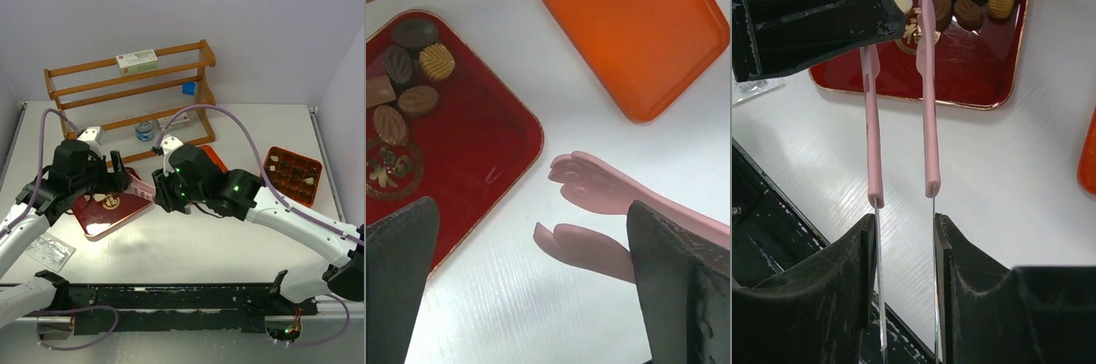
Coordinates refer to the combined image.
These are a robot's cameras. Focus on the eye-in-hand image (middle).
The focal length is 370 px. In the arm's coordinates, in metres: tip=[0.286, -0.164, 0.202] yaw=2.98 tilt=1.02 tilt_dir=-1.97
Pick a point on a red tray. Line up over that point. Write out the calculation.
Red tray: pixel (475, 141)
Where the gripper would land: (460, 197)
Gap right in the picture ≈ 0.011 m
Gap up in the picture ≈ 0.050 m
Picture right, in the arm's axes = (cos(yaw), sin(yaw)) = (cos(2.98), sin(2.98)) = (-0.987, 0.161)
Picture up, in the arm's axes = (-sin(yaw), cos(yaw)) = (-0.161, -0.987)
Move = gap right · picture right + gap up · picture up = 0.011 · (-0.987, 0.161) + 0.050 · (-0.161, -0.987) = (-0.019, -0.048) m
New position = tip + move = (0.286, -0.164) + (-0.019, -0.048) = (0.267, -0.212) m
Distance to move = √((-0.019)² + (-0.048)²) = 0.052 m
Lined up to begin with (within 0.02 m)? 0.052 ≥ 0.02, so no
